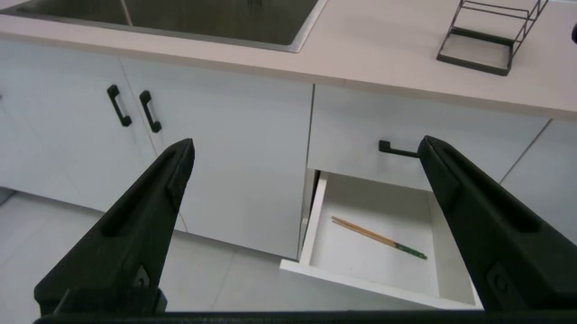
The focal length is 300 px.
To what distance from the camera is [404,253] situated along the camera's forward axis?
720 millimetres

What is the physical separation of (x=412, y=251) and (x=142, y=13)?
3.620ft

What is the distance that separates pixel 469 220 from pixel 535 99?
496mm

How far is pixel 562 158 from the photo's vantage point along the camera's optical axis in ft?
1.663

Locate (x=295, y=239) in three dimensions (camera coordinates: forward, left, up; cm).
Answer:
(86.9, -2.6, -21.3)

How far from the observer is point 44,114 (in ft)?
2.545

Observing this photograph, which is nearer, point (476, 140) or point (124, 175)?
point (476, 140)

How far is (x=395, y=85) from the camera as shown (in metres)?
0.473

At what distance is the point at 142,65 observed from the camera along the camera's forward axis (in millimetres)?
584

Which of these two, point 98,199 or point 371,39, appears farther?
point 98,199

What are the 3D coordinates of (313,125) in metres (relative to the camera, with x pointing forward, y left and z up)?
(0.583, -0.053, 0.082)

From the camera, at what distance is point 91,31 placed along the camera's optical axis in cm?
61.4

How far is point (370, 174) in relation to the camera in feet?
2.073

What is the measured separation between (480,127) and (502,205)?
498 mm

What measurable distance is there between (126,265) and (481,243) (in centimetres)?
10.1

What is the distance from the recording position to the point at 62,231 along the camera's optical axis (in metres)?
1.128

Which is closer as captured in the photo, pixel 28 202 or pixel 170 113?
pixel 170 113

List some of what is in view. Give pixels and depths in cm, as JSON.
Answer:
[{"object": "chopsticks", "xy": [379, 238], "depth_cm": 74.1}, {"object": "drawer", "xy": [315, 225], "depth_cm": 60.9}]
